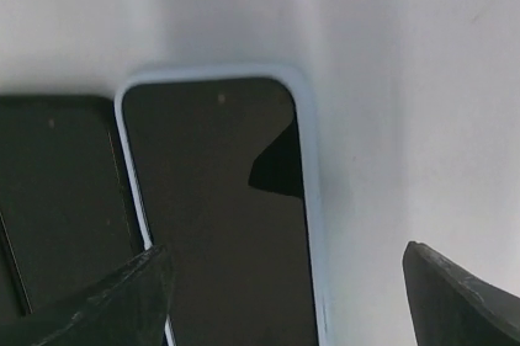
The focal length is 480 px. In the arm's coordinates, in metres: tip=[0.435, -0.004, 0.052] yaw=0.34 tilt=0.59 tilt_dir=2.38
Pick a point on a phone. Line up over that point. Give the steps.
Phone: at (219, 139)
Spot straight below the gripper: (316, 218)
Gap right in the image ≈ -0.036 m
Gap up in the image ≈ 0.028 m
Image right, in the arm's axes = (cos(yaw), sin(yaw)) = (cos(0.34), sin(0.34)) = (0.943, 0.333)
Image up, in the arm's axes = (-sin(yaw), cos(yaw)) = (-0.333, 0.943)
Move = gap right · image right + gap up · image up = -0.036 · (0.943, 0.333) + 0.028 · (-0.333, 0.943) = (-0.043, 0.014) m
Goal = tip + move = (0.435, -0.004) + (-0.043, 0.014) = (0.392, 0.010) m
Length of the move = √((-0.043)² + 0.014²) = 0.045 m
Already lined up (within 0.02 m)? 0.045 ≥ 0.02, so no
